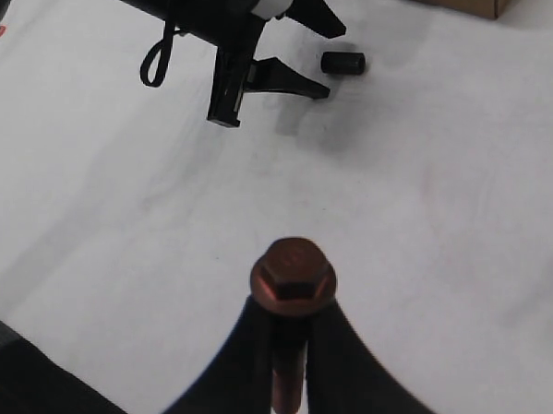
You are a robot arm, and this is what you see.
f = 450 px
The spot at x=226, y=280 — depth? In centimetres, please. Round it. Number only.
37

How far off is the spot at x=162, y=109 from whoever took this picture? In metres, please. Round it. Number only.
0.46

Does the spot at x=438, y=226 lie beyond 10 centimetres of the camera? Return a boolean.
true

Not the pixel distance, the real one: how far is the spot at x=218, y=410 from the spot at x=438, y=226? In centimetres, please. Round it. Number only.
27

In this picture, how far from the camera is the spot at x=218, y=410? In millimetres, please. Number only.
69

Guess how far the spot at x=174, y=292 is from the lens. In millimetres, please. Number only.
383

